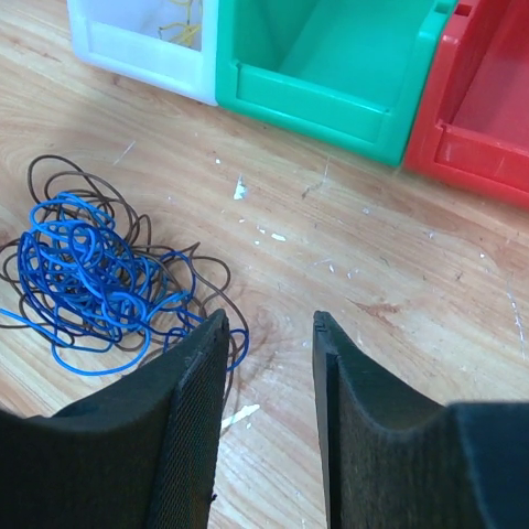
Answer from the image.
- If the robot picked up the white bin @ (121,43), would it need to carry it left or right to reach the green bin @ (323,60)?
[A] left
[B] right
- B
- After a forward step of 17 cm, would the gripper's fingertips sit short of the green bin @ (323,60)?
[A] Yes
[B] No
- A
